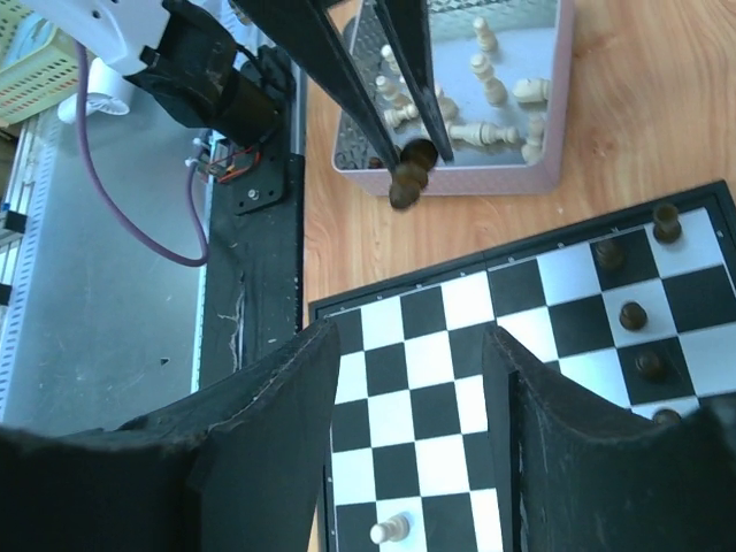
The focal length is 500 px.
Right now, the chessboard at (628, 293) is 8.0 inches from the gripper tips.
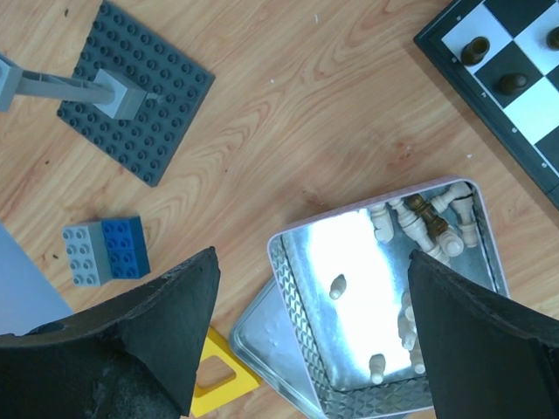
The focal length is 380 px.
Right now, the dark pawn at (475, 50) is 7.8 inches from the gripper tips.
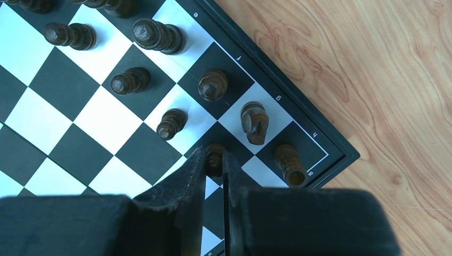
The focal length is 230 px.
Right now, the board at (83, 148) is 3.8 inches from the gripper tips.
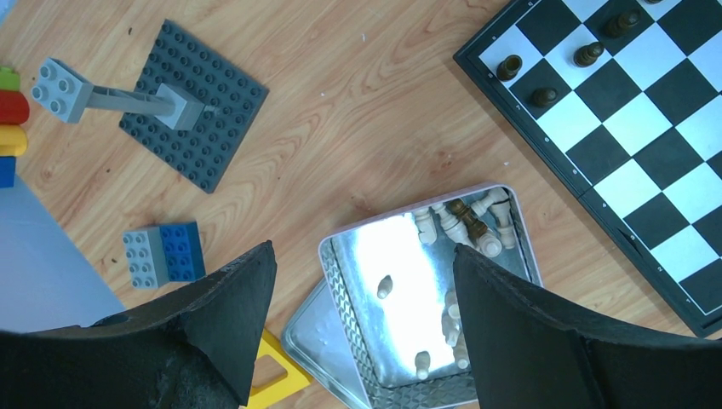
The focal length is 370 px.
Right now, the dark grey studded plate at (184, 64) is 12.9 inches from the gripper tips.
